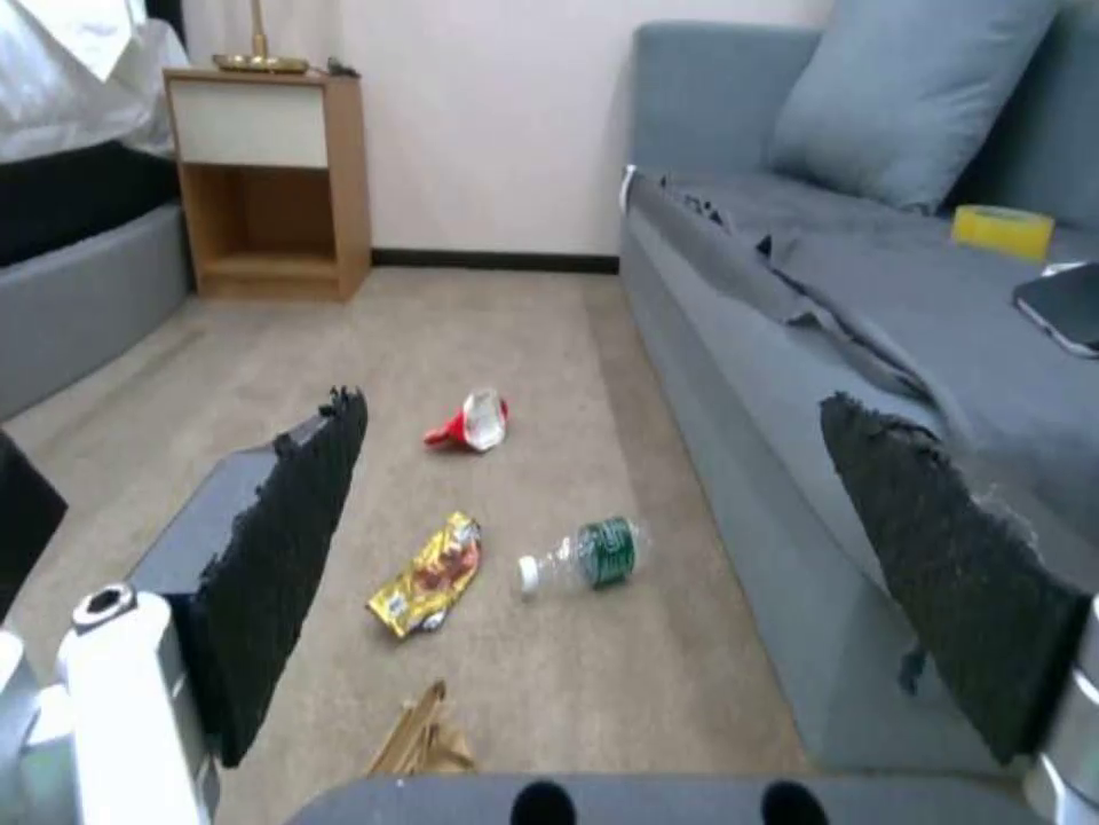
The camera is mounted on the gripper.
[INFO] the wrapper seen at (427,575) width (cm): 7
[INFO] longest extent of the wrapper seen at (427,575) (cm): 17
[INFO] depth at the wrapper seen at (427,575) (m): 0.72
